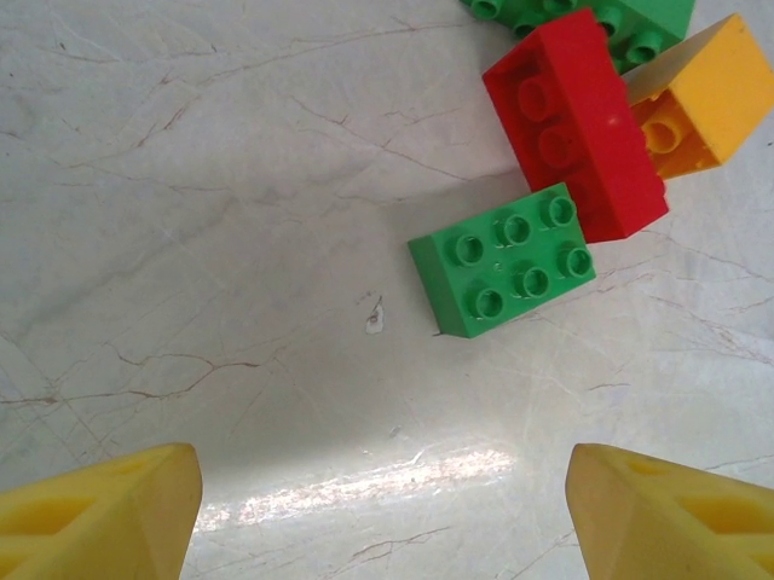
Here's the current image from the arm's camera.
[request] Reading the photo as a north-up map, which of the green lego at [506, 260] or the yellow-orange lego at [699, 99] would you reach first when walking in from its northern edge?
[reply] The yellow-orange lego
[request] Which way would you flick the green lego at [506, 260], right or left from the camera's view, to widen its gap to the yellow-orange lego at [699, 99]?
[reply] Left
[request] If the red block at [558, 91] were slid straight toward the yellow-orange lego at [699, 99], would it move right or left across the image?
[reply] Right
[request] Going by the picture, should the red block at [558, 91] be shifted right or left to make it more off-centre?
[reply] Right
